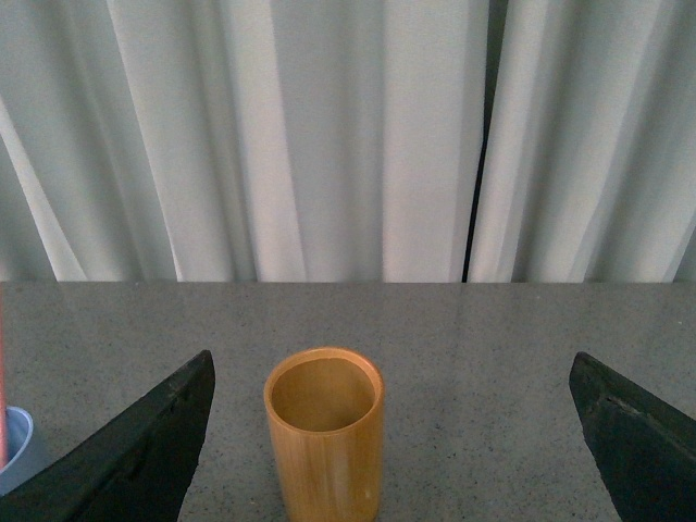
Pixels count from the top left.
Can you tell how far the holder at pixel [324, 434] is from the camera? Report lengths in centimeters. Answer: About 26.3 cm.
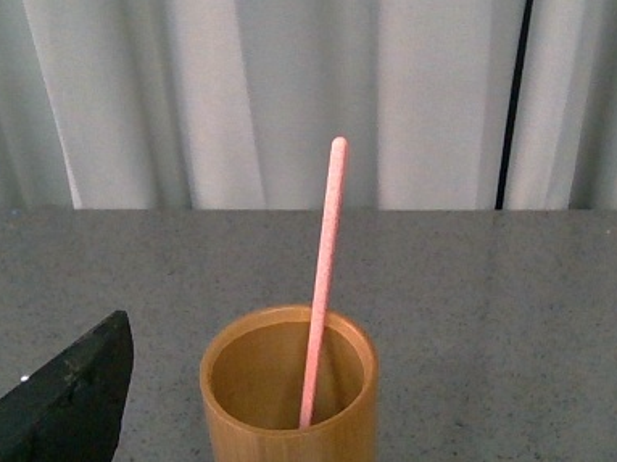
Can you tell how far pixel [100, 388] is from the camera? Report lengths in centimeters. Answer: About 9.0 cm.
